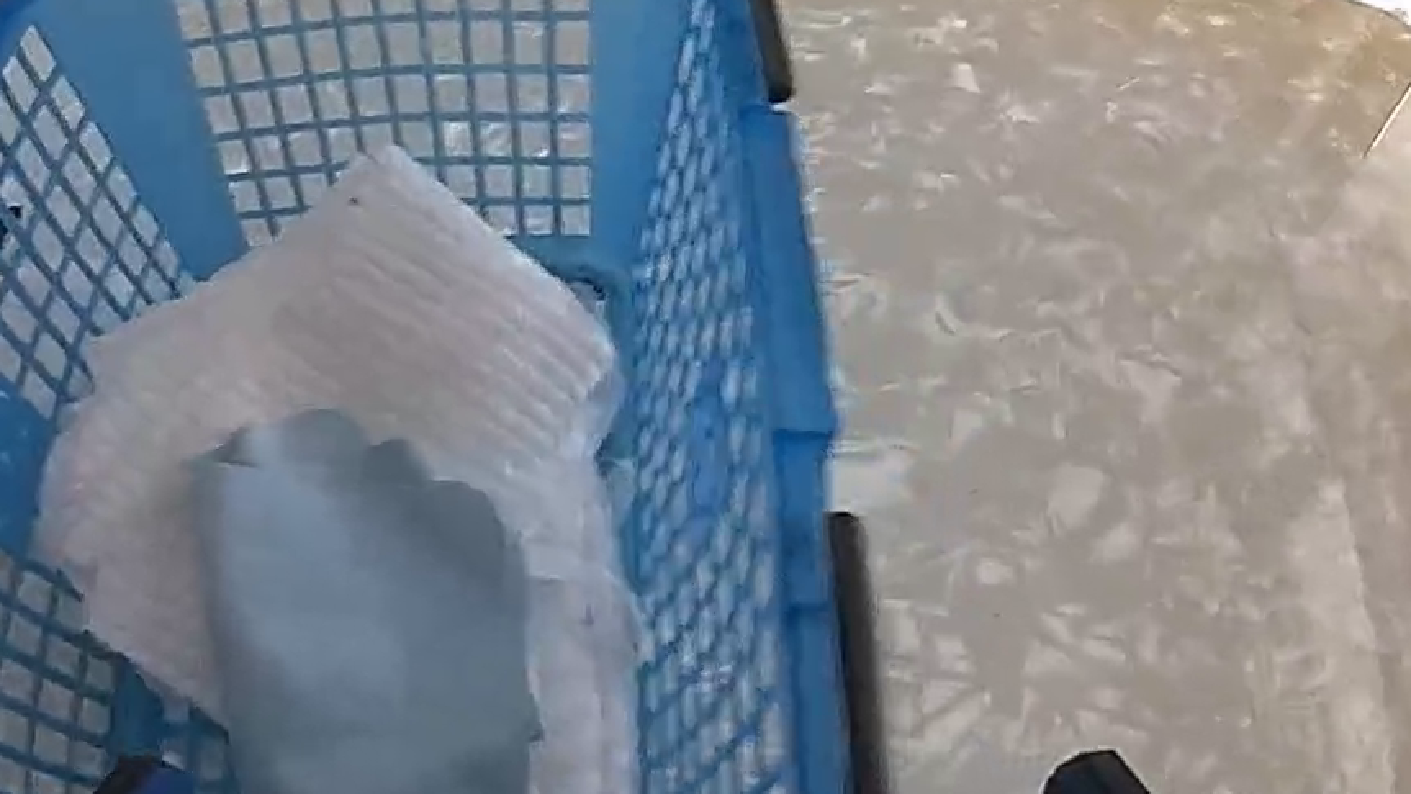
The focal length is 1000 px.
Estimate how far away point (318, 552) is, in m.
0.196
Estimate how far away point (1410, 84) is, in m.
0.383
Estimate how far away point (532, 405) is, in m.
0.224
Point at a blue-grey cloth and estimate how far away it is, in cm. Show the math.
Position in the image: (365, 586)
Edges: (218, 662), (526, 618)
Span in pixels = sqrt((526 - 218)^2 + (662 - 618)^2) = 311 px
True span: about 6.3 cm
Distance = focal length * true span / span in pixels = 1000 * 6.3 / 311 = 20.3 cm
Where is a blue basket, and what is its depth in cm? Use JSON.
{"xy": [555, 25], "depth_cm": 22.7}
